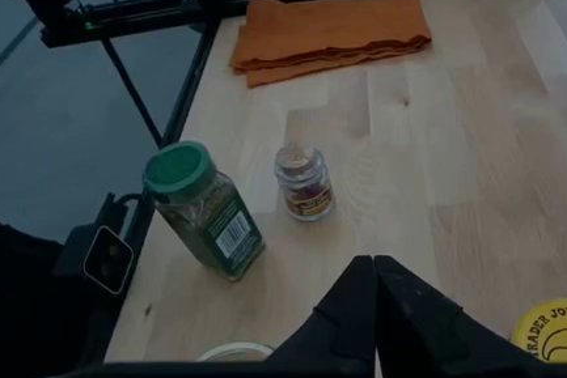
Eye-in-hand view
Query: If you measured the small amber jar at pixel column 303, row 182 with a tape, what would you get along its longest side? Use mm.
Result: 68 mm.
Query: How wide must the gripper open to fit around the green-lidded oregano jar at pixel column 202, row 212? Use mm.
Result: 51 mm.
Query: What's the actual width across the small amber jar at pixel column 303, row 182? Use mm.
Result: 39 mm.
